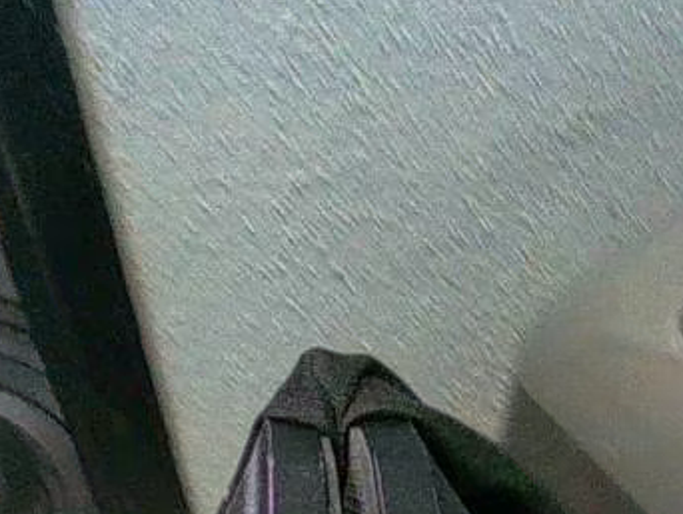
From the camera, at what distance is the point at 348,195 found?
0.949ft

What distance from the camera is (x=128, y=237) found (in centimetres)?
25.4

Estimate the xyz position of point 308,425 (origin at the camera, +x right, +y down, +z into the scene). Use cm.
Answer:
(-0.4, 1.9, 9.1)

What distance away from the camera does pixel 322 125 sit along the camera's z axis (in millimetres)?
271

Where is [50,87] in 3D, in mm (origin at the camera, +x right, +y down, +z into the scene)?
(-82, -48, 222)

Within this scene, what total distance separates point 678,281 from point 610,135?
0.197 m

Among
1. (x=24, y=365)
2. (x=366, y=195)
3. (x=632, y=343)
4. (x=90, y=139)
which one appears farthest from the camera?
(x=24, y=365)

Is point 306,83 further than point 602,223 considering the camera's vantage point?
No

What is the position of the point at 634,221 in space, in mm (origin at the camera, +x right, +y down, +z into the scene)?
(125, -15, 367)

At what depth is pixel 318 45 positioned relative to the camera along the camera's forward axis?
0.257 meters

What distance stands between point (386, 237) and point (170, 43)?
4.48 inches

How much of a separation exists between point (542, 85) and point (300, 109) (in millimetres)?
98

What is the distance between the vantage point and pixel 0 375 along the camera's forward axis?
0.528 m

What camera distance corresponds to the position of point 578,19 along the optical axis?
0.998ft

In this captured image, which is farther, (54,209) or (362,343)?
(362,343)

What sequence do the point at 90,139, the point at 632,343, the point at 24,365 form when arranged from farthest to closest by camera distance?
the point at 24,365, the point at 90,139, the point at 632,343

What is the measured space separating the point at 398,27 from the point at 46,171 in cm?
12.1

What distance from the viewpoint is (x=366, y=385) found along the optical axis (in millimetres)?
103

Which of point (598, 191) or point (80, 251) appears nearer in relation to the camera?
point (80, 251)

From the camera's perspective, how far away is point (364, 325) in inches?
12.67

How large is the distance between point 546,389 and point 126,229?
5.74 inches

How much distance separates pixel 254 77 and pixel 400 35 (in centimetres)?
5.2

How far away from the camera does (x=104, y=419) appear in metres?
0.294
